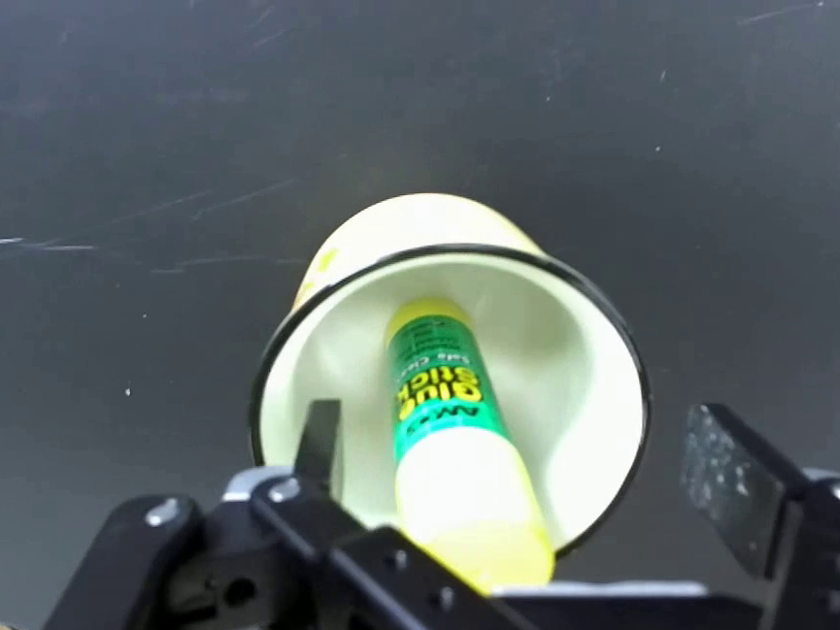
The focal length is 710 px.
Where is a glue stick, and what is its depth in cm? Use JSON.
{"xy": [472, 517], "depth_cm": 15.0}
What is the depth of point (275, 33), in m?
0.214
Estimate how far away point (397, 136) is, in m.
0.226
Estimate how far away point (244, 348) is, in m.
0.254
